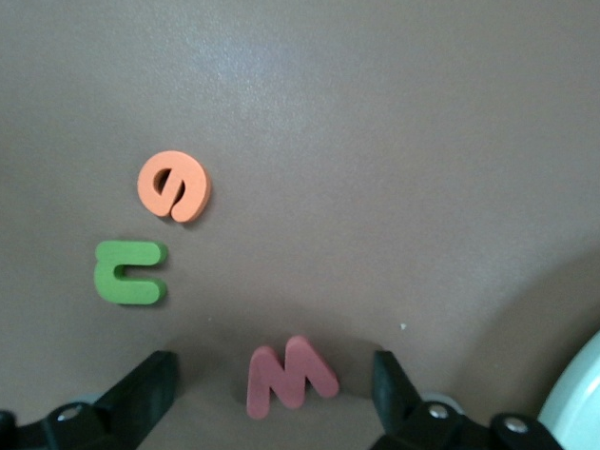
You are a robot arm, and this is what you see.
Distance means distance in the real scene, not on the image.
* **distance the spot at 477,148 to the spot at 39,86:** 177 millimeters.
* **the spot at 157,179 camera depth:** 141 millimeters.
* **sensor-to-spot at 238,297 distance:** 145 millimeters.
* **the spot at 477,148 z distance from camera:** 149 millimeters.
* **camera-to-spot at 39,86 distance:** 145 millimeters.
